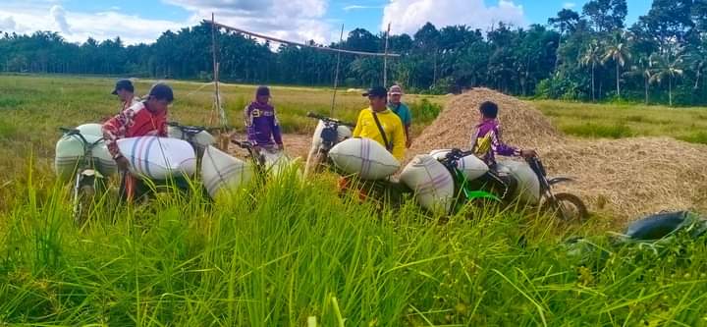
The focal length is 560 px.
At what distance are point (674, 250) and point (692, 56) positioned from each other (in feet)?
183

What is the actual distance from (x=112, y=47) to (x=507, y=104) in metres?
71.0

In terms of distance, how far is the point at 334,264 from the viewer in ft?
6.19

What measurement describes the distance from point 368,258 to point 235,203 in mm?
947

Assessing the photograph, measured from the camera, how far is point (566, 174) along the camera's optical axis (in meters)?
8.54

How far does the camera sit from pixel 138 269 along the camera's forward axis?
209 centimetres

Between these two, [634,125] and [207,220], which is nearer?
[207,220]

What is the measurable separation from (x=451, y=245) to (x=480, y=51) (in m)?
58.3

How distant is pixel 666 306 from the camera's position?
1.88 metres

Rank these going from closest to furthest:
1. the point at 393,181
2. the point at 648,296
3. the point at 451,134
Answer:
the point at 648,296 → the point at 393,181 → the point at 451,134

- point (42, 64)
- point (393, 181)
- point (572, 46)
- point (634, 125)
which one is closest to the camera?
point (393, 181)

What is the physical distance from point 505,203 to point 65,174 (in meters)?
3.48

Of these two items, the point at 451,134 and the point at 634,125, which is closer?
the point at 451,134

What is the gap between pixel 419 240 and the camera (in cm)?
223

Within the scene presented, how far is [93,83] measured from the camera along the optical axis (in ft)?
124

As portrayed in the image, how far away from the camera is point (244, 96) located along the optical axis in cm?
2061

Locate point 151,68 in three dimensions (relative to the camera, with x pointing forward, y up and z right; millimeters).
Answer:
(51031, 8612, -18245)

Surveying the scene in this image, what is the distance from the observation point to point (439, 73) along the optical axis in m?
55.5

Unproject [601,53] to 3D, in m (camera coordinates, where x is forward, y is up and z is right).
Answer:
(49.00, 9.55, 21.53)

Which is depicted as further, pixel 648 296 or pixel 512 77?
pixel 512 77

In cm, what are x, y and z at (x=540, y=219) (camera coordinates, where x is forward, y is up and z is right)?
(293, -29, 97)

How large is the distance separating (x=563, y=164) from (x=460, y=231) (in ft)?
23.6

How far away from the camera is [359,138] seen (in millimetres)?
3896
